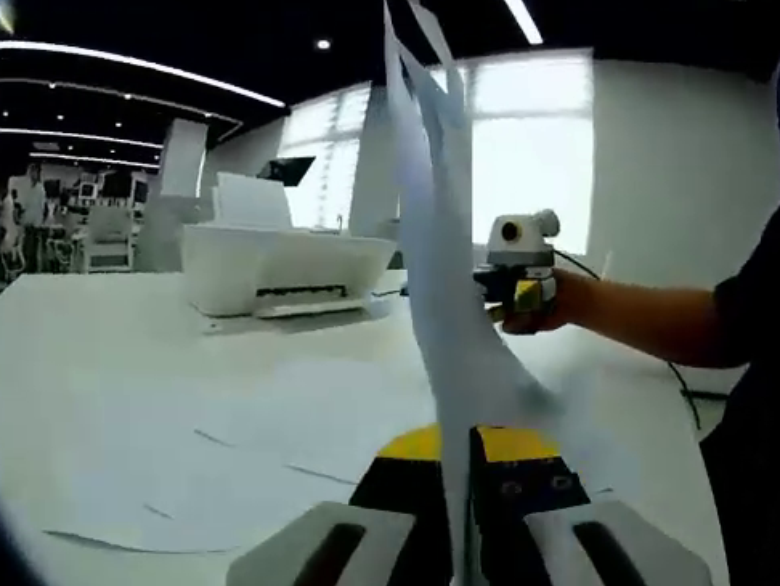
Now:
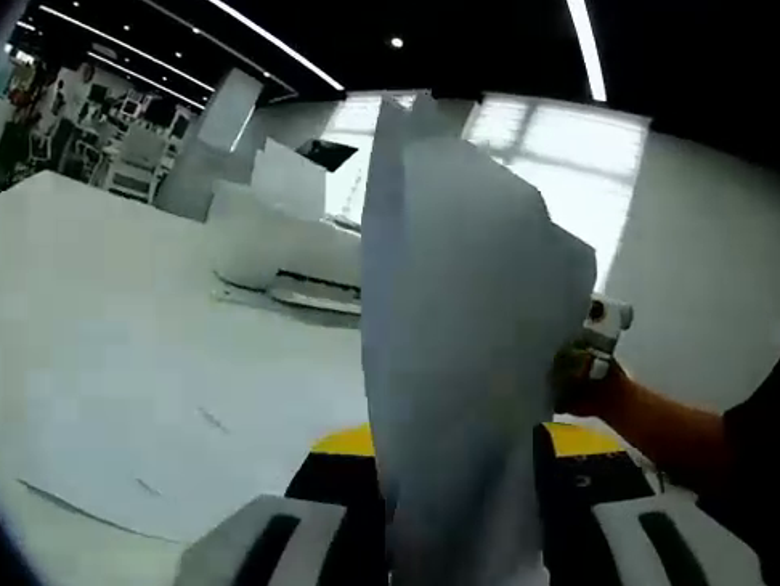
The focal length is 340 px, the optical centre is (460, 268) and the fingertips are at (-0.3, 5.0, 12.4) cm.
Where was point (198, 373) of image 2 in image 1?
[195, 403]
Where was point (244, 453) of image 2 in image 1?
[249, 462]
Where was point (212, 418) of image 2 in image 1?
[212, 437]
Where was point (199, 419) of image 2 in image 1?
[202, 443]
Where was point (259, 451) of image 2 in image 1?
[262, 458]
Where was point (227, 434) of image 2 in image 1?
[231, 449]
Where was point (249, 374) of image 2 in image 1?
[244, 391]
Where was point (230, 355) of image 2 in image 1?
[224, 379]
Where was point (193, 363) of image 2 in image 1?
[189, 396]
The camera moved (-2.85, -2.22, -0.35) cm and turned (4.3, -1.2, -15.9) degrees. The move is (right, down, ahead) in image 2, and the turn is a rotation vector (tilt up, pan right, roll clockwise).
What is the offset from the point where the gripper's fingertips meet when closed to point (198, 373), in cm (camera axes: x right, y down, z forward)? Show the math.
In image 1: (195, 403)
Lens distortion: too large to triangulate
Depth by eye ≈ 20.8 cm
Right of the camera ≈ -21.7 cm
Down from the camera ≈ 8.7 cm
From the fingertips = (right, down, depth) − fingertips = (-21.7, 8.7, 20.8) − (-0.3, 5.0, 12.4) = (-21.4, 3.7, 8.4) cm
Between the fingers? no
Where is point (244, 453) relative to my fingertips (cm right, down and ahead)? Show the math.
In image 1: (249, 462)
Lens distortion: too large to triangulate
Depth by eye ≈ 16.1 cm
Right of the camera ≈ -13.9 cm
Down from the camera ≈ 11.9 cm
From the fingertips = (right, down, depth) − fingertips = (-13.9, 11.9, 16.1) − (-0.3, 5.0, 12.4) = (-13.6, 6.9, 3.7) cm
Between the fingers? no
